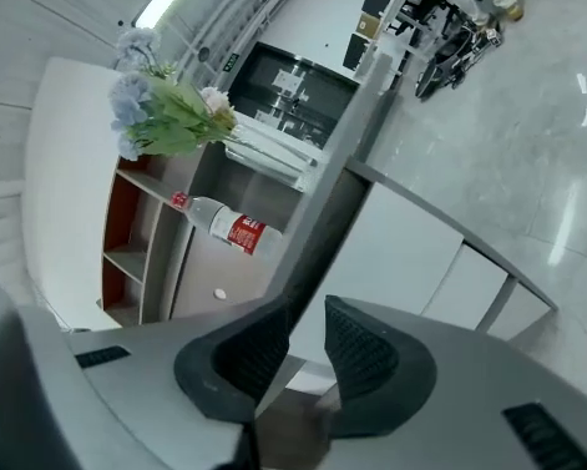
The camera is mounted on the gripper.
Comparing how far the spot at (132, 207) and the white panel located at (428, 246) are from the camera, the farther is the spot at (132, 207).
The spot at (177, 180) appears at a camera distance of 56.3 centimetres.
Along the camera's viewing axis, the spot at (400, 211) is 14.5 centimetres out.
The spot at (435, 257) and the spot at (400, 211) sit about 6.2 centimetres from each other.
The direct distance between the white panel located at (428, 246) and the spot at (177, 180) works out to 68.7 centimetres.
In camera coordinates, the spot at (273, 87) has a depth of 264.7 centimetres.
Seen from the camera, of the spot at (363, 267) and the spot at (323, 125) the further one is the spot at (323, 125).
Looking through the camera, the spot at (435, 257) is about 15.3 centimetres away.
